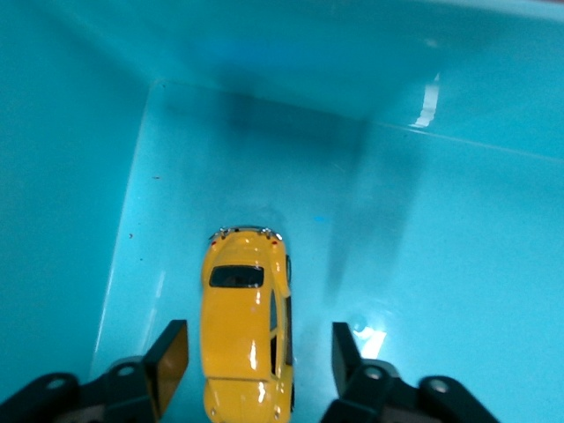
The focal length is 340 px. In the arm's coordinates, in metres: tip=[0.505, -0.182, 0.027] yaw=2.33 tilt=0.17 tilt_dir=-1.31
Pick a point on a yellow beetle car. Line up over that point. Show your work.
Yellow beetle car: at (245, 321)
Spot straight below the gripper: (261, 337)
Gap right in the picture ~ -0.006 m
Gap up in the picture ~ 0.011 m
Picture right, in the arm's axes = (cos(yaw), sin(yaw)) = (cos(2.33), sin(2.33)) = (-0.688, 0.725)
Picture up, in the arm's axes = (-sin(yaw), cos(yaw)) = (-0.725, -0.688)
Move = gap right * picture right + gap up * picture up = -0.006 * (-0.688, 0.725) + 0.011 * (-0.725, -0.688) = (-0.004, -0.012) m
New position = tip + move = (0.505, -0.182) + (-0.004, -0.012) = (0.501, -0.194) m
Length of the move = sqrt((-0.004)**2 + (-0.012)**2) = 0.013 m
Lined up already (within 0.02 m)? 0.013 < 0.02, so yes
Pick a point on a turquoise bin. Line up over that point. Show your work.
Turquoise bin: at (386, 131)
Spot straight below the gripper: (261, 337)
Gap right in the picture ~ 0.064 m
Gap up in the picture ~ 0.102 m
Picture right, in the arm's axes = (cos(yaw), sin(yaw)) = (cos(2.33), sin(2.33)) = (-0.688, 0.725)
Picture up, in the arm's axes = (-sin(yaw), cos(yaw)) = (-0.725, -0.688)
Move = gap right * picture right + gap up * picture up = 0.064 * (-0.688, 0.725) + 0.102 * (-0.725, -0.688) = (-0.118, -0.024) m
New position = tip + move = (0.505, -0.182) + (-0.118, -0.024) = (0.387, -0.206) m
Length of the move = sqrt((-0.118)**2 + (-0.024)**2) = 0.120 m
Lined up already (within 0.02 m)? 0.120 >= 0.02, so no
